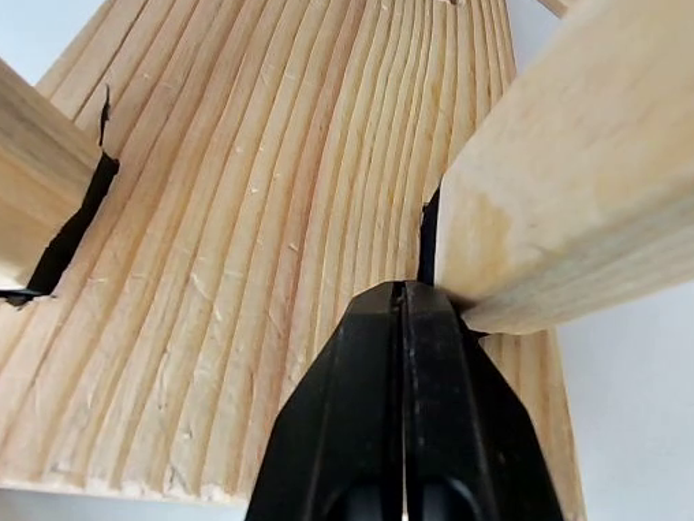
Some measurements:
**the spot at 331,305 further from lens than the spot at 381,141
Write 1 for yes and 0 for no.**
0

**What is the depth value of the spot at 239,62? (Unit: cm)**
~13.4 cm.

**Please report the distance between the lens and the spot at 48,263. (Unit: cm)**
~10.1 cm.

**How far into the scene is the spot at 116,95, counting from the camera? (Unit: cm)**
~12.4 cm.

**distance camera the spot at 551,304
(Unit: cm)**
~7.3 cm.

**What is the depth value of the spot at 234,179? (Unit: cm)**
~11.7 cm.

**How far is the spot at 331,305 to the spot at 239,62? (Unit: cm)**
~8.4 cm.

